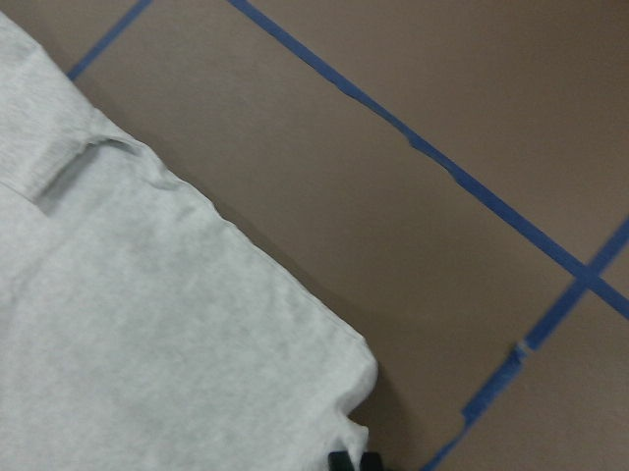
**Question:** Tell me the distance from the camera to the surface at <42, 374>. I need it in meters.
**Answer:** 0.297

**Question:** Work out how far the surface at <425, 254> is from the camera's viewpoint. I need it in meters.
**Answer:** 0.308

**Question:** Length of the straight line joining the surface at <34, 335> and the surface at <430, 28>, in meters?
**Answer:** 0.356

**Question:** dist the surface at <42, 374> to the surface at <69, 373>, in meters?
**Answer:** 0.019

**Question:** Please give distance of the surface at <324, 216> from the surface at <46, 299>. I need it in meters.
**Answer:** 0.197

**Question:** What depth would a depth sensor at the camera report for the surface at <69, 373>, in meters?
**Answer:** 0.295

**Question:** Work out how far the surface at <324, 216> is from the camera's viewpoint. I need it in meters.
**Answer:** 0.324

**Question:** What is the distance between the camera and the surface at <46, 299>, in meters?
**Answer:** 0.305

